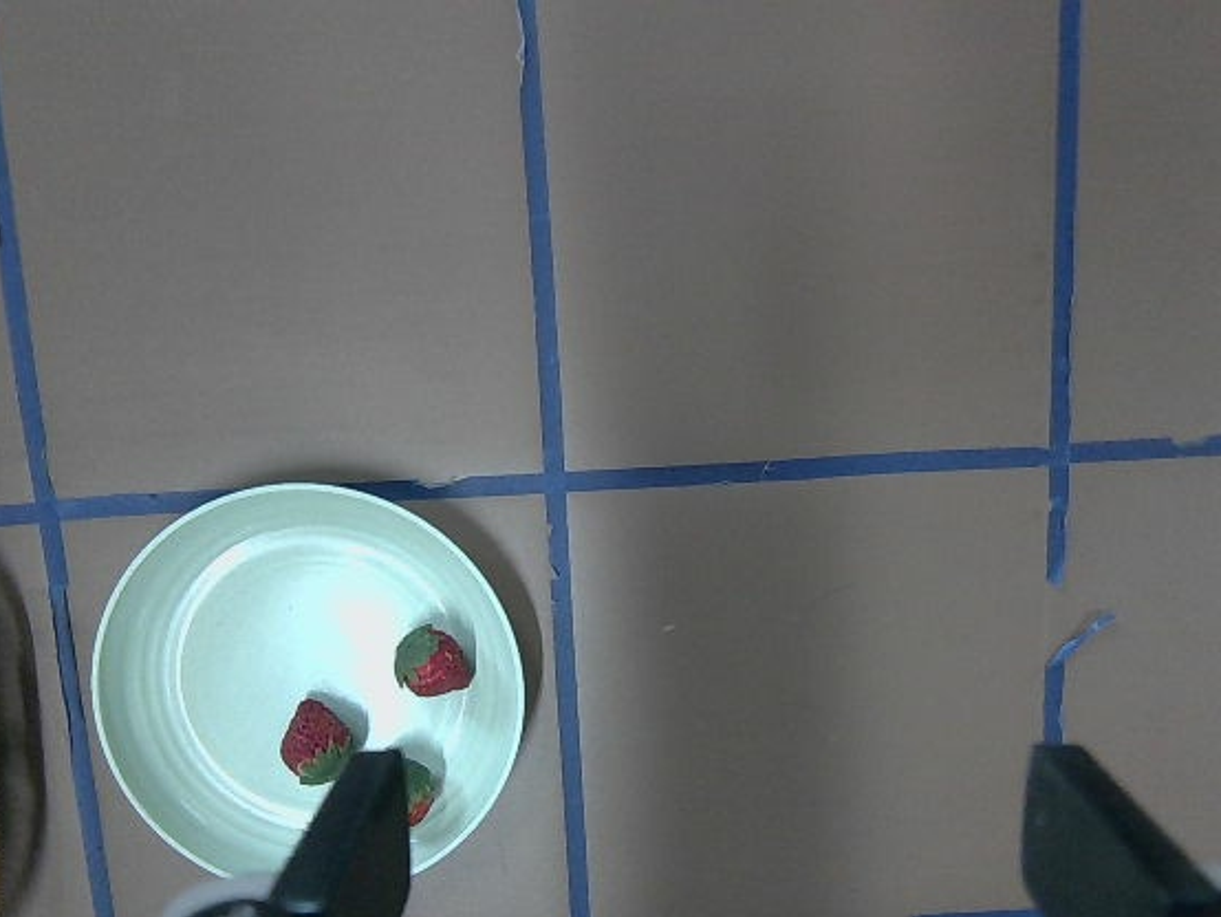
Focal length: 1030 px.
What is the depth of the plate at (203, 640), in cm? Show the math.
Physical span: about 19.7 cm
Edges: (91, 683), (523, 674)
Span in pixels = sqrt((523 - 91)^2 + (683 - 674)^2) = 432 px
Distance = focal length * physical span / span in pixels = 1030 * 19.7 / 432 = 47.0 cm
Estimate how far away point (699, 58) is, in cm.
45.3
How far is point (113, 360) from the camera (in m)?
0.470
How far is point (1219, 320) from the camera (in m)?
0.477
